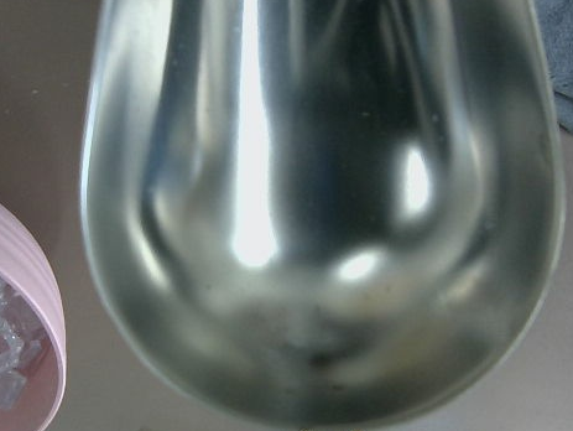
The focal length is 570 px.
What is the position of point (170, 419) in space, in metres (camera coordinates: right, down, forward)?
(-0.096, 0.169, 0.468)

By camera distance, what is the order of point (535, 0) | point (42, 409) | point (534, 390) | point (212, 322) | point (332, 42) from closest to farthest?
point (212, 322), point (332, 42), point (535, 0), point (42, 409), point (534, 390)

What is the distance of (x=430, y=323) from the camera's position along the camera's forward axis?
140 mm

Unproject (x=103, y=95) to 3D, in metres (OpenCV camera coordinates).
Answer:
(-0.051, -0.033, 0.158)

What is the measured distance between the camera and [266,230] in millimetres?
148

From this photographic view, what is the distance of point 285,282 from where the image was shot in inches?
5.55

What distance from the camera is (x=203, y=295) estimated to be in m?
0.135

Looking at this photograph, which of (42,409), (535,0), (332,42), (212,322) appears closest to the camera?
(212,322)

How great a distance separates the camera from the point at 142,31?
15.3cm

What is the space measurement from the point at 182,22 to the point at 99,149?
0.040 metres

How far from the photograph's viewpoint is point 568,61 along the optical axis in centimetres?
31.8

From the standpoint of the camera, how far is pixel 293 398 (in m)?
0.123

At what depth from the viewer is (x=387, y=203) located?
0.159 meters

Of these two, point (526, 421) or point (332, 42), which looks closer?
point (332, 42)

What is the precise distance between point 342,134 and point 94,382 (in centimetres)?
35.2

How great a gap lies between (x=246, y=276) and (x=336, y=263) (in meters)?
0.024

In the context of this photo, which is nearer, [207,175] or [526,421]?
[207,175]

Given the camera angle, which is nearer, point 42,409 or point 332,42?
point 332,42

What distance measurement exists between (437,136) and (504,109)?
0.064 ft

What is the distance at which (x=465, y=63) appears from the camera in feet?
0.529

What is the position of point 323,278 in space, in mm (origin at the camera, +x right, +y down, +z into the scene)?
(9, 16, 144)

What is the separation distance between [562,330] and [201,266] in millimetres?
408
